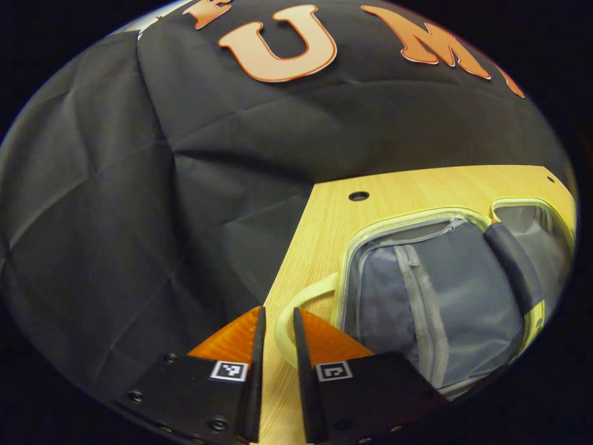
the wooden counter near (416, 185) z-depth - 47.6cm
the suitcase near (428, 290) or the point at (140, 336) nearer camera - the suitcase near (428, 290)
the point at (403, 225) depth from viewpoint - 26.0cm
